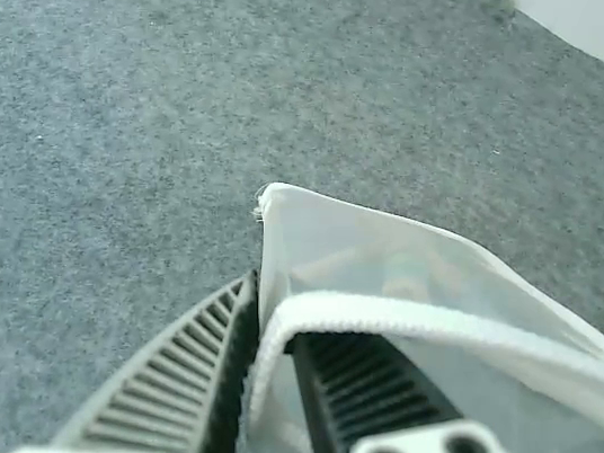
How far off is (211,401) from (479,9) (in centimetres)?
45.5

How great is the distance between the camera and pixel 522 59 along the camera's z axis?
0.419 meters

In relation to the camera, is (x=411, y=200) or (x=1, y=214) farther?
(x=411, y=200)

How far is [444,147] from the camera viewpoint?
35.6 cm

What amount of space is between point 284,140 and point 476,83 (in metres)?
0.168

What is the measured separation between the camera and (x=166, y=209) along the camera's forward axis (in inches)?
11.69

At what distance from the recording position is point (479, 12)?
44.4 cm

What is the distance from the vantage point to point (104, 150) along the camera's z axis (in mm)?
314

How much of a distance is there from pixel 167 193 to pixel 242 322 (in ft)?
0.658

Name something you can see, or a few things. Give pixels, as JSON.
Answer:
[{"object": "pouch", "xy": [409, 281]}]

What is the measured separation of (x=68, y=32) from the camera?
367 mm

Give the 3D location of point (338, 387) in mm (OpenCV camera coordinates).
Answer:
(7, 30, 94)

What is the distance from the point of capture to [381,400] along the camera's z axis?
0.089 metres

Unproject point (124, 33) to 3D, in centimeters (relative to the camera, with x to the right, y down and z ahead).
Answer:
(-12.8, -14.0, 37.3)

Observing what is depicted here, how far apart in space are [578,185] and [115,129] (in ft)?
1.033

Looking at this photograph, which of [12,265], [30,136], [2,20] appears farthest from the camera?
[2,20]

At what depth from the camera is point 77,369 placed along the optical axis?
0.801ft

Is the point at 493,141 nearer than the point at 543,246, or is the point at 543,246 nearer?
the point at 543,246
